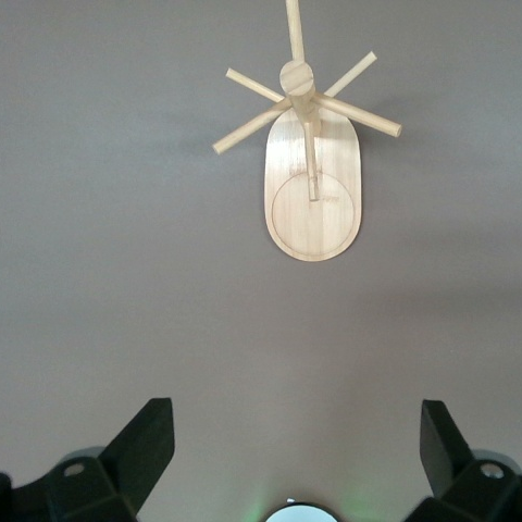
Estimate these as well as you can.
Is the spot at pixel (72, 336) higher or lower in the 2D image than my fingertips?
Higher
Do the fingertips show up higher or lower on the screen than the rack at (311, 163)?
Lower
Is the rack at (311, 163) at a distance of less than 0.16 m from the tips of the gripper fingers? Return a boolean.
False
